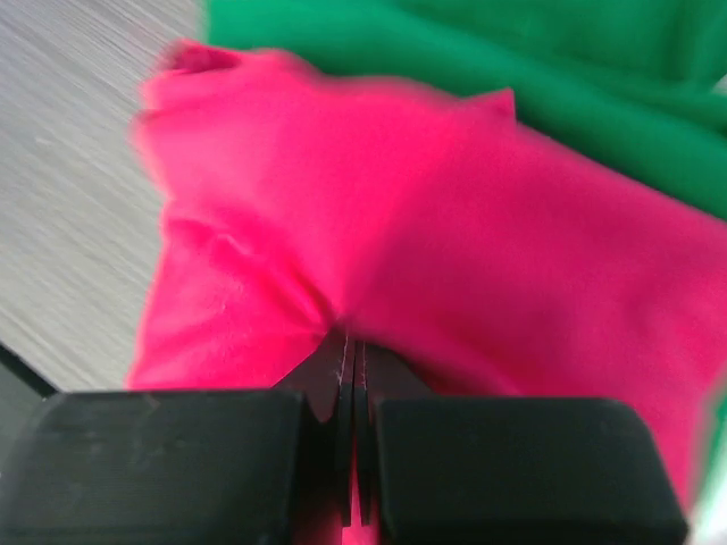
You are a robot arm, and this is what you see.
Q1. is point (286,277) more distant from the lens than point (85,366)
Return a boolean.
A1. false

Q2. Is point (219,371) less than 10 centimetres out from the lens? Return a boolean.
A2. false

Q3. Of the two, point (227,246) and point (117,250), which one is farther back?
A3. point (117,250)

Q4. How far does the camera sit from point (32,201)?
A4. approx. 30.9 centimetres

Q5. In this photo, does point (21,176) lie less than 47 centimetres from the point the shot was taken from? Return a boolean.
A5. true

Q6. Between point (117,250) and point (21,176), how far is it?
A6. approx. 9.0 centimetres

